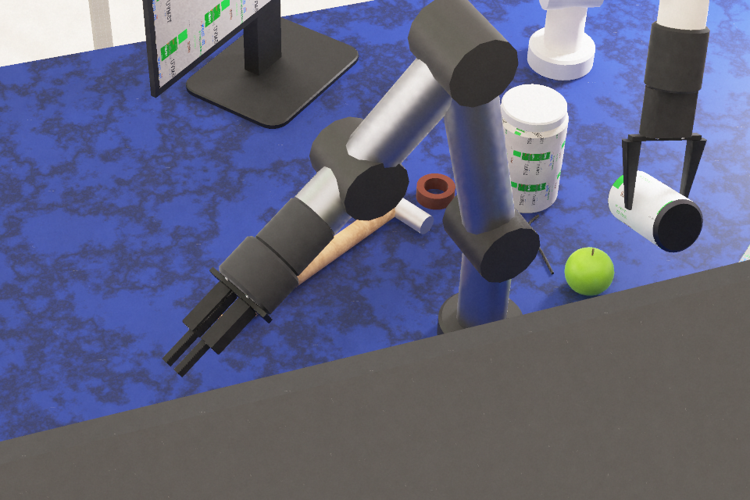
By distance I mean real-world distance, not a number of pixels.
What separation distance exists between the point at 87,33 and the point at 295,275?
2260mm

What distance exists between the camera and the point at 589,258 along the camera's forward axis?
1826 mm

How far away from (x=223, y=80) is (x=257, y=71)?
0.162ft

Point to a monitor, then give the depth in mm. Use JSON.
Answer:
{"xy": [248, 66], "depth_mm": 2145}

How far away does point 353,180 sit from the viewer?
1560 millimetres

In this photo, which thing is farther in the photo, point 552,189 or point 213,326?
point 552,189

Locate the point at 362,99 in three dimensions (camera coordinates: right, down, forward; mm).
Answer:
(-18, -212, 2127)

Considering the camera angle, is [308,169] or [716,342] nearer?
[716,342]

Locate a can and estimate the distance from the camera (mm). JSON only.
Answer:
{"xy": [658, 213], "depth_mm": 1754}

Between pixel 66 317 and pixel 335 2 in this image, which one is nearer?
pixel 66 317

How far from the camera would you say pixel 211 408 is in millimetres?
1075

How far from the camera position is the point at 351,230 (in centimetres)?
189.2

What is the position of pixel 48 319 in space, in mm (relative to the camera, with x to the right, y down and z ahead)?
(-389, 82, 1802)

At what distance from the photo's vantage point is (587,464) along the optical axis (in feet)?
4.213

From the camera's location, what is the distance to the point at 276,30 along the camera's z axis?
213.6cm

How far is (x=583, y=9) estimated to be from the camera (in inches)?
83.36

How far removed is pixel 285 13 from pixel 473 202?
224.8 centimetres

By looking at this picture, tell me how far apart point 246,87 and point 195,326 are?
629mm

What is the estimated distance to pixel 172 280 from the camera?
6.088 feet
